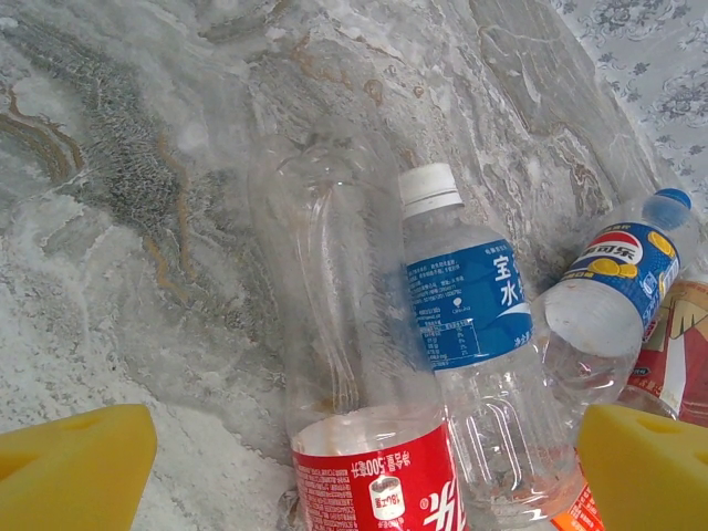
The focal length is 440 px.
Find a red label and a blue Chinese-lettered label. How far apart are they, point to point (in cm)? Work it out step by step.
Red label: at (402, 487), depth ≈ 14.1 cm
Blue Chinese-lettered label: at (472, 314), depth ≈ 17.8 cm
Difference across the image ≈ 6.2 cm
Depth difference = 17.8 - 14.1 = 3.7 cm
Total distance = √(difference across the image² + depth difference²) = √(6.2² + 3.7²) = 7.2 cm
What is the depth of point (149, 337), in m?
0.16
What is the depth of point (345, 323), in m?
0.17
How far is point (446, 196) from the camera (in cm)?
19.5
